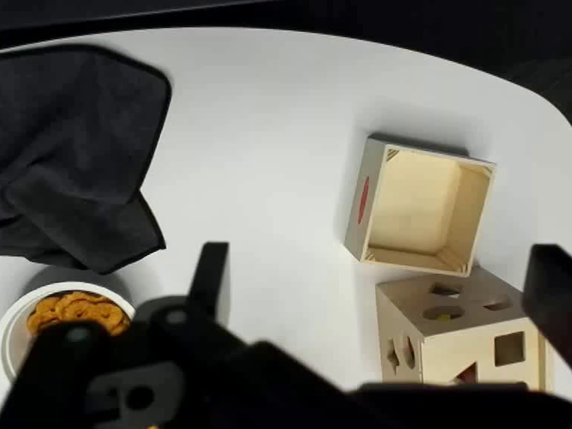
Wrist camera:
Question: Where in the image do you see an open wooden box, and how far from the camera (in millimeters)?
Answer: (417, 206), 662 mm

Question: Quick check: how far is the spot at (7, 324) from the spot at (512, 205)? Roughly is fine.
Answer: 585 mm

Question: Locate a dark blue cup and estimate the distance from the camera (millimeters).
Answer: This photo doesn't show any dark blue cup.

Question: distance the spot at (310, 39) and the spot at (25, 139)
Roughly is fine.
Answer: 316 mm

